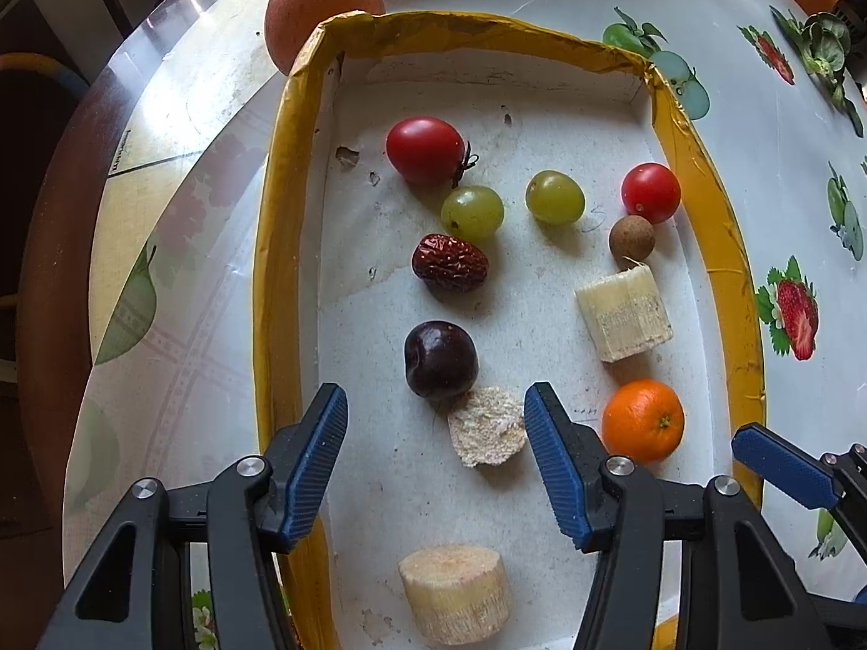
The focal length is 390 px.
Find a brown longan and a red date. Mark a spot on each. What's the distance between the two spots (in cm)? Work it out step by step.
Brown longan: at (632, 237), depth: about 15.2 cm
Red date: at (451, 262), depth: about 14.4 cm
Gap across the image: about 8.1 cm
Depth gap = 15.2 - 14.4 = 0.8 cm
Distance = sqrt(gap across the image^2 + depth gap^2) = sqrt(8.1^2 + 0.8^2) = 8.1 cm
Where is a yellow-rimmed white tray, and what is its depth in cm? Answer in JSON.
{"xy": [279, 194], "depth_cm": 11.6}
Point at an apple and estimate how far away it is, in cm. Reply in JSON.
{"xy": [322, 15], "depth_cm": 14.5}
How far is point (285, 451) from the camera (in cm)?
7.8
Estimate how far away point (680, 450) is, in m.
0.143
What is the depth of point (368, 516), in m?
0.131
